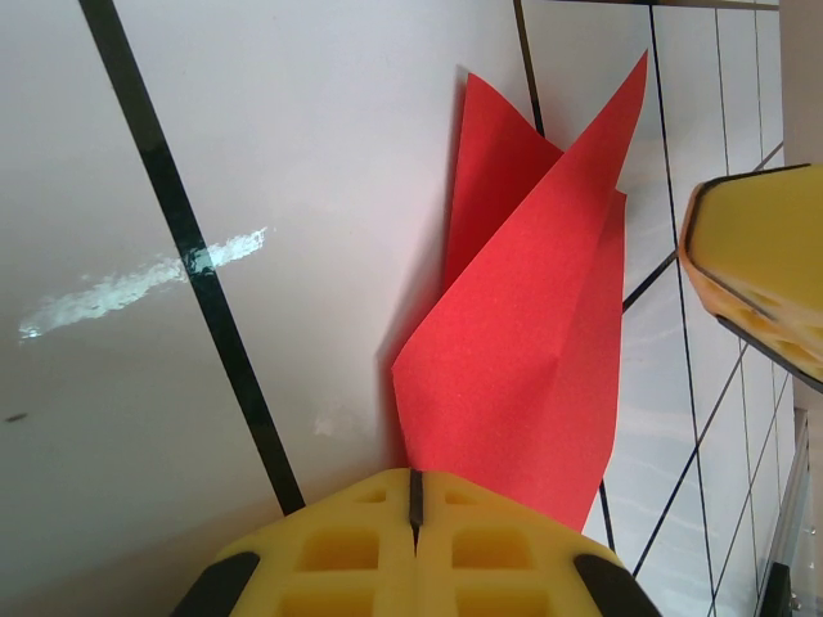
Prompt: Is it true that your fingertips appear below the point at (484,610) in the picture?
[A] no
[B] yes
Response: A

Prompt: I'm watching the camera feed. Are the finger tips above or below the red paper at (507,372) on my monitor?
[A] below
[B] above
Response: A

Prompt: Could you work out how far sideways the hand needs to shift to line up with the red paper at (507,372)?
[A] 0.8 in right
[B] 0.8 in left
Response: A

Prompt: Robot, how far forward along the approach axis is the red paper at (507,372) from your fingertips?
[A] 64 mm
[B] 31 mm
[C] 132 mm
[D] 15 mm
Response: B

